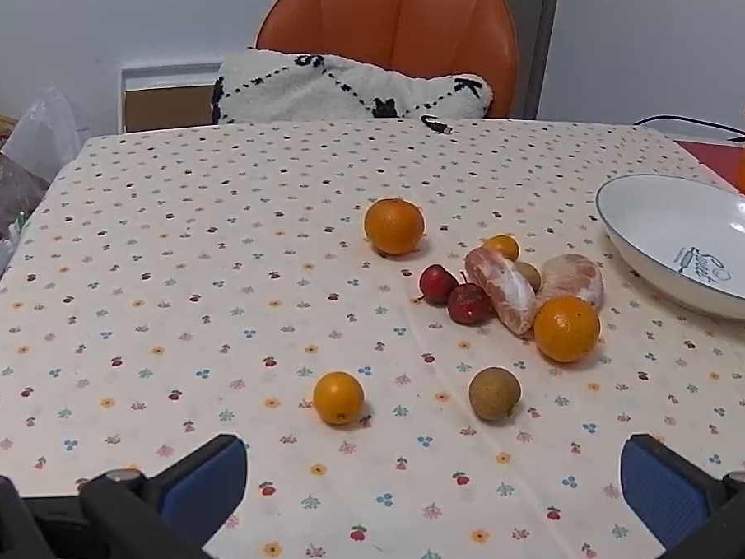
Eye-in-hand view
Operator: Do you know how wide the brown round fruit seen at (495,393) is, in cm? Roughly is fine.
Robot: About 3 cm
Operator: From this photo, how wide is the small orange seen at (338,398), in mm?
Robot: About 26 mm
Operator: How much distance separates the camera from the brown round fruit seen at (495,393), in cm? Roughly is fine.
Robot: About 30 cm
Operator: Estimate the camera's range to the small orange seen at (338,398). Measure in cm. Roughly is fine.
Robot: About 29 cm
